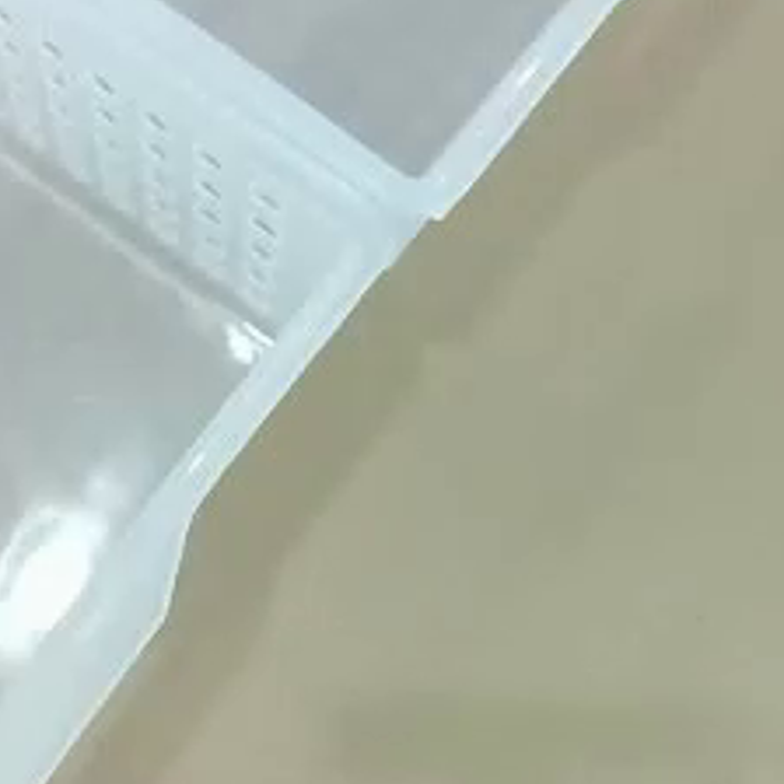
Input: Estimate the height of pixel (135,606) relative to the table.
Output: Pixel (135,606) is 7.4cm above the table.
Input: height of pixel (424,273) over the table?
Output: Measured up from the table, pixel (424,273) is at 0.0cm.
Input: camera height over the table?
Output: The camera is 26.3cm above the table.
